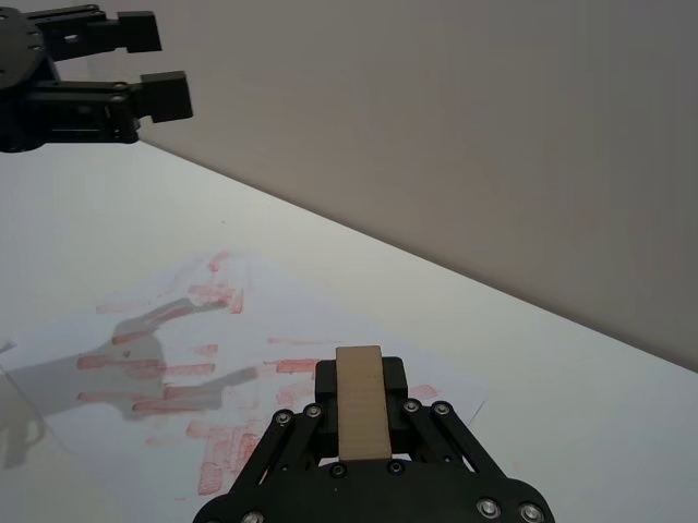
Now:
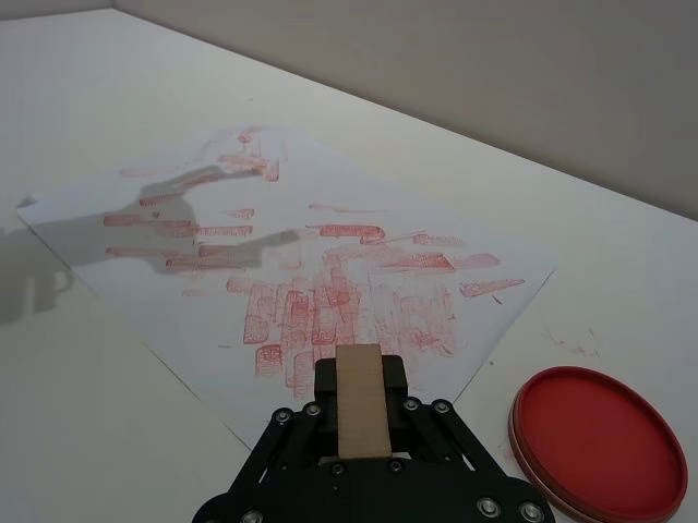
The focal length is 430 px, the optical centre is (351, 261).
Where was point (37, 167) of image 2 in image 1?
[19, 304]
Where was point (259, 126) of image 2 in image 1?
[228, 253]
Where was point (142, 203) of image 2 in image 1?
[115, 341]
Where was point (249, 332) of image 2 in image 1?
[204, 482]
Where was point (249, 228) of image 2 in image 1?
[211, 366]
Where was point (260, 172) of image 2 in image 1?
[225, 304]
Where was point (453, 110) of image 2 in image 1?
[404, 232]
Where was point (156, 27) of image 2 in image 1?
[141, 145]
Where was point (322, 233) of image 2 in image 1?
[278, 370]
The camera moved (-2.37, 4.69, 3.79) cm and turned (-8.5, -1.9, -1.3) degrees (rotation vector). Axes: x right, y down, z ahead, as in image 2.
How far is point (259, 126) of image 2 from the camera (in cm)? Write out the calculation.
In image 1: (228, 253)
Lens distortion: small
Corrected for the turn = (228, 253) rotated by (8.5, 1.9, 1.3) degrees = (243, 186)
Parallax in y = 186 - 126 = 60 px
Pixels from centre = 186 - 261 = -75 px
Depth = (focal length * move down - pixels from centre * move ahead) / parallax = (430 * 4.69 - (-75) * 3.79) / 60 = (2016.7 - (-284.25)) / 60 = 2300.95 / 60 = 38.3 cm
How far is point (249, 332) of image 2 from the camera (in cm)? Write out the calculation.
In image 1: (204, 482)
Lens distortion: small
Corrected for the turn = (204, 482) rotated by (8.5, 1.9, 1.3) degrees = (224, 402)
Parallax in y = 402 - 332 = 70 px
Pixels from centre = 402 - 261 = 141 px
Depth = (focal length * move down - pixels from centre * move ahead) / parallax = (430 * 4.69 - 141 * 3.79) / 70 = (2016.7 - 534.39) / 70 = 1482.31 / 70 = 21.2 cm
